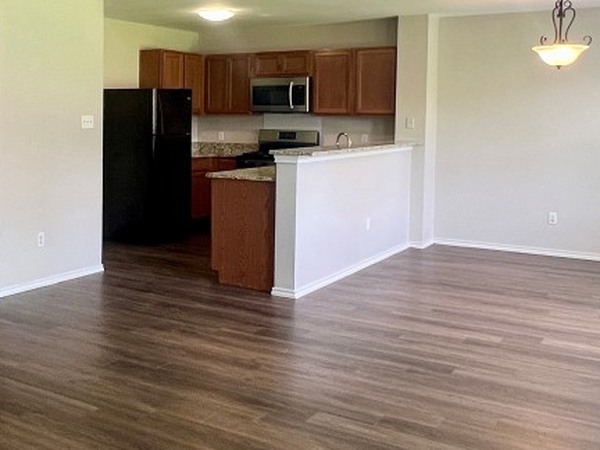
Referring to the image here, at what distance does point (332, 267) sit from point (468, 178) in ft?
8.32

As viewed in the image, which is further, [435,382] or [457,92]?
[457,92]

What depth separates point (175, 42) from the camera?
9256 mm

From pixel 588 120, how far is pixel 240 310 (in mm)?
4255

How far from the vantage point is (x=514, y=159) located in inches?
318

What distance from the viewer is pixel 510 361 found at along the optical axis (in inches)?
183

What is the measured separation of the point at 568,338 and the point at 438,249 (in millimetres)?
3045

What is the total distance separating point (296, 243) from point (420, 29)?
3.31 metres

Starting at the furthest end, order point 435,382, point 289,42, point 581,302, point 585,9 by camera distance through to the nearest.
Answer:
point 289,42 → point 585,9 → point 581,302 → point 435,382

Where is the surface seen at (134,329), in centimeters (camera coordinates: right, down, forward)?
(-109, 68, 477)

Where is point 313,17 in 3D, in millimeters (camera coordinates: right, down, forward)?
(122, -2253, 8001)

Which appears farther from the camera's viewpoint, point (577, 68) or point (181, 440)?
point (577, 68)

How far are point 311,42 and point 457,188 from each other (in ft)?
7.79

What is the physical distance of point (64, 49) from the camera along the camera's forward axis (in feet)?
18.8

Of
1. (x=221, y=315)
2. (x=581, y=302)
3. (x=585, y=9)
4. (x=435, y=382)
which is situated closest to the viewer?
(x=435, y=382)

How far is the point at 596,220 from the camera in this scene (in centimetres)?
789

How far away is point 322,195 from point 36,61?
2.51 metres

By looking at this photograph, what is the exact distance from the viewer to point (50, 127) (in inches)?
222

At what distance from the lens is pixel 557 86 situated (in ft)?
25.7

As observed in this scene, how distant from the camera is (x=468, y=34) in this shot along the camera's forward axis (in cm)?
808

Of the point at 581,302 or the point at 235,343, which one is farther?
the point at 581,302

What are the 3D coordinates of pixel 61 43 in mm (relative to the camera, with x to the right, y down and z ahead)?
(-1935, -1479, 5693)

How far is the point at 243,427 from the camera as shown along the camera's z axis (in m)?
3.45
